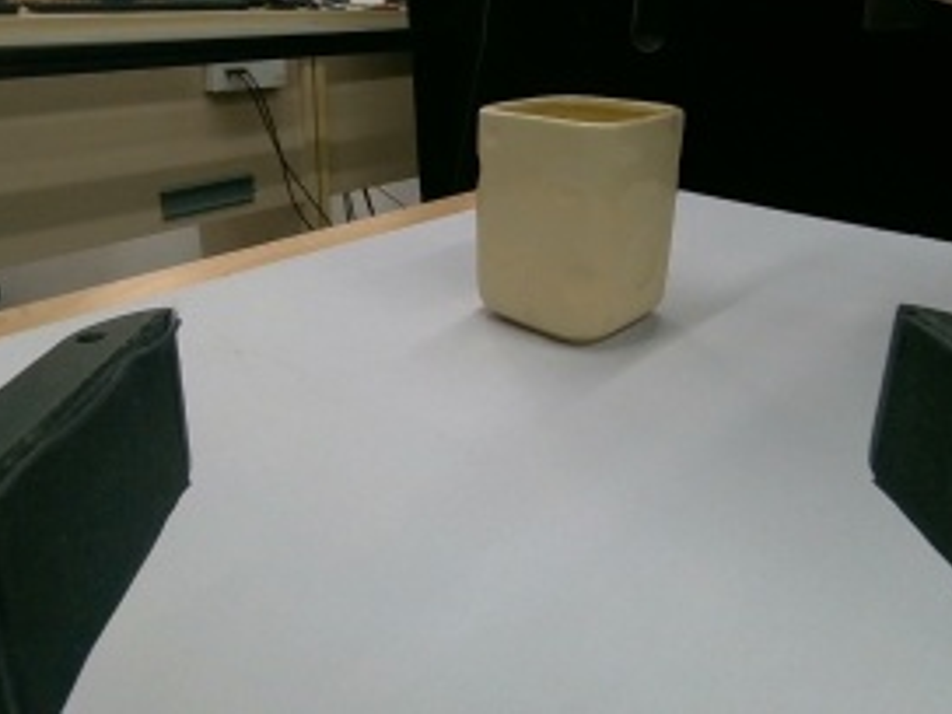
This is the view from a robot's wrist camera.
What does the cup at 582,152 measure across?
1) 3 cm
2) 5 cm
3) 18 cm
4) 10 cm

4

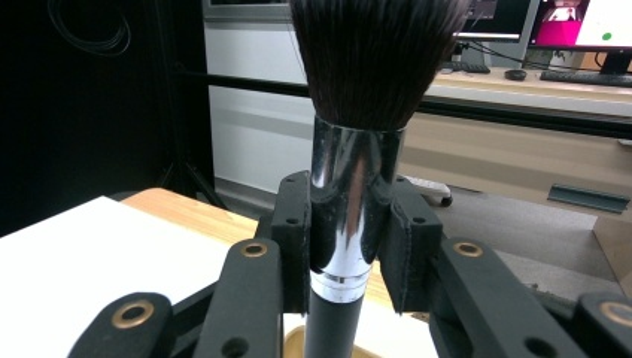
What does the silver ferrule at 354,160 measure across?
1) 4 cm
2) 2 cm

2

